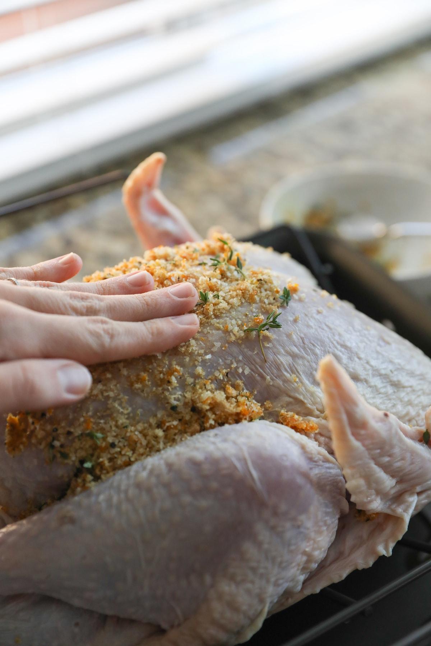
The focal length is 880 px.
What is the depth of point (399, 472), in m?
0.53
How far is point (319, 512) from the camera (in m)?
0.51
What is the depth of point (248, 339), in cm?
54.0
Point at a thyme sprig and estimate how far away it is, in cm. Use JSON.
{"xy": [265, 327], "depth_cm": 54.5}
